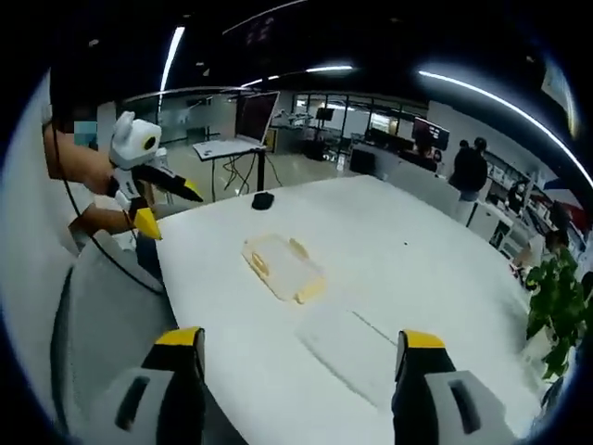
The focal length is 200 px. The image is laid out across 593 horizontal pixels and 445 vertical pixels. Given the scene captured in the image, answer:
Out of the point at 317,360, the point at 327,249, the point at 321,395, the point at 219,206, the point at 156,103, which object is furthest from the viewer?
the point at 156,103

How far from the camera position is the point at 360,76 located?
367.1cm

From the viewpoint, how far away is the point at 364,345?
0.868 ft

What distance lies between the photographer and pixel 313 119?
4759 mm

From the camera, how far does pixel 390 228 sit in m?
0.60

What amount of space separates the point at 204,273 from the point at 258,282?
0.11 meters

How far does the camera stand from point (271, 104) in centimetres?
64.2

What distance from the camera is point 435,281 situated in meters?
0.40

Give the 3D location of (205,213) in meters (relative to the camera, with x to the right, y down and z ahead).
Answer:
(-0.275, -0.068, 0.535)

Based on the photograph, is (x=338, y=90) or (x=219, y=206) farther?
(x=338, y=90)

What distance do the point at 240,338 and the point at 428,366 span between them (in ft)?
0.86

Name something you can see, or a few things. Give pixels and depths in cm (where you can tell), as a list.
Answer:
- container [283,269]: 39.2 cm
- grey mesh chair [102,315]

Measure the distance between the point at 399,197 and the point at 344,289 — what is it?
746 millimetres

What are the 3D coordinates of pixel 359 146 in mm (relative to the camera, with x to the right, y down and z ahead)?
(1374, -2025, 3883)

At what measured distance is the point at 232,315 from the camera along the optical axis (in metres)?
0.29

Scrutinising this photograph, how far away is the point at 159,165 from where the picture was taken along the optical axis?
0.834ft

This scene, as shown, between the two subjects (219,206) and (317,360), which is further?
(219,206)

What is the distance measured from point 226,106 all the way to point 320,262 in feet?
19.66
